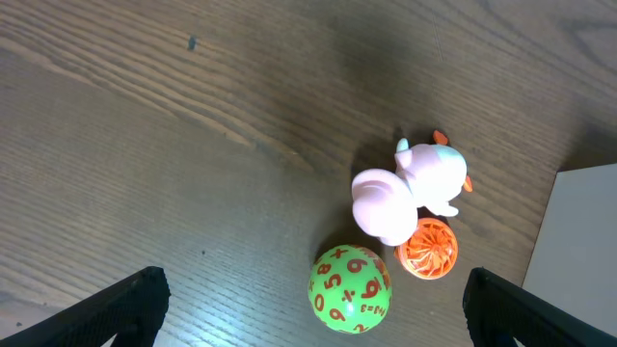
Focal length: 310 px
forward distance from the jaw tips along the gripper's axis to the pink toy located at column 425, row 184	16 cm
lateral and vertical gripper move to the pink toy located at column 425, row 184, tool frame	right 10 cm and down 5 cm
